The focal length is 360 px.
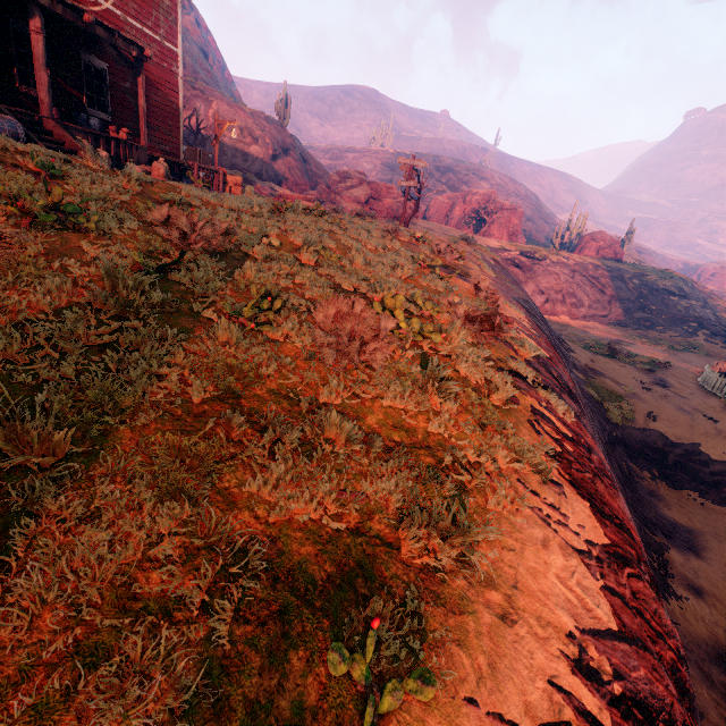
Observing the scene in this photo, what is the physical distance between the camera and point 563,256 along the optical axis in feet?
116

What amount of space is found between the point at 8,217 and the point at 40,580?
4884 millimetres

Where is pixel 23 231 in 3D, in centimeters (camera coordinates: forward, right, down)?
(438, -410, -158)

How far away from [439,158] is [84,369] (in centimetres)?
7152

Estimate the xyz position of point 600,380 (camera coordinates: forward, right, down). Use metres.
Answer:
(16.62, 10.88, 0.81)

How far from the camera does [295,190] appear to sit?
34.8 m

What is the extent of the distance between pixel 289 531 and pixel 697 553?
13332 millimetres

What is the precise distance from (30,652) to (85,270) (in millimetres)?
4135

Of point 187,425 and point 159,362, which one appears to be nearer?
point 187,425

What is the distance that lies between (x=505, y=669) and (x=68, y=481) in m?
2.96

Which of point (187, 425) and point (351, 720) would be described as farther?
point (187, 425)

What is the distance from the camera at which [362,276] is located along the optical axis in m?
7.50

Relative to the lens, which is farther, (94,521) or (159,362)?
(159,362)

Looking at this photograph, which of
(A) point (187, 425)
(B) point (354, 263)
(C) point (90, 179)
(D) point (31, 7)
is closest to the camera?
(A) point (187, 425)

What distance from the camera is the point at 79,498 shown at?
2160 millimetres

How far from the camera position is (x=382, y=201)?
3097 cm

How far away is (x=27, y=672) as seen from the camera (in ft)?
4.99

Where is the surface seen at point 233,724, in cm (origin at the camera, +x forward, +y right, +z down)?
(166, -60, 166)

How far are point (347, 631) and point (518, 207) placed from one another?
49402 mm

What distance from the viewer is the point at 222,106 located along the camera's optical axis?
1198 inches

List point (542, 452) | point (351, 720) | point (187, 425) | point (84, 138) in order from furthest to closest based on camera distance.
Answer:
1. point (84, 138)
2. point (542, 452)
3. point (187, 425)
4. point (351, 720)

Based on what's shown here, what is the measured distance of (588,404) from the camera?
1371 centimetres

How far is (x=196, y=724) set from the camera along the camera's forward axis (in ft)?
5.29
